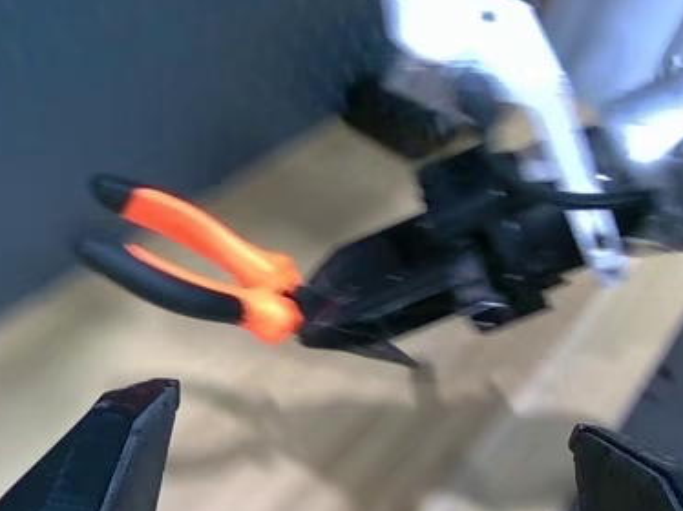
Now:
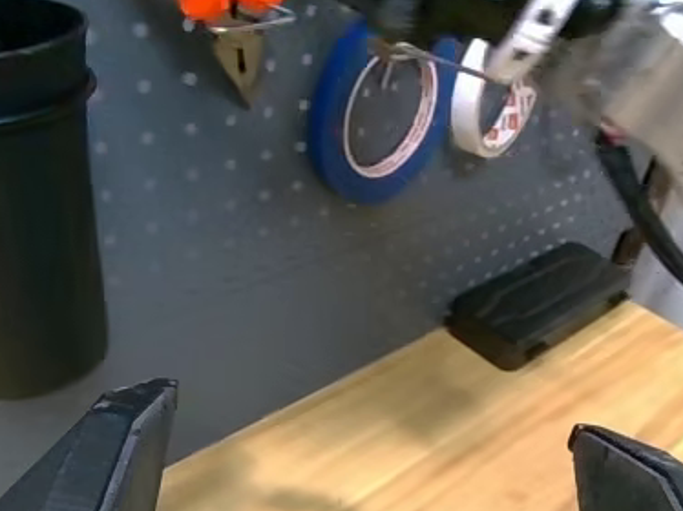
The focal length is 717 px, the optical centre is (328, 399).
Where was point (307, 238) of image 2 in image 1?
out of view
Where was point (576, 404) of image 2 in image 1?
hidden
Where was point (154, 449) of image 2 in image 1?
on the gripper
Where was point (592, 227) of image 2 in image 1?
hidden
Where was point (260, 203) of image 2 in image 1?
out of view
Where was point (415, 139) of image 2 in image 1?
out of view
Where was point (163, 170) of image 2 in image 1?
out of view
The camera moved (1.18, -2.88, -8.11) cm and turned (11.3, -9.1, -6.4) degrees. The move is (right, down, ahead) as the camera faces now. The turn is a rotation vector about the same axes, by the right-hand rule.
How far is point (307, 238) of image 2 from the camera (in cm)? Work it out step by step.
Match in image 1: out of view, so can't triangulate
Depth ≈ 45.7 cm
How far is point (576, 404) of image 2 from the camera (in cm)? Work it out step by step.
Match in image 1: hidden, so can't triangulate
Depth ≈ 60.1 cm
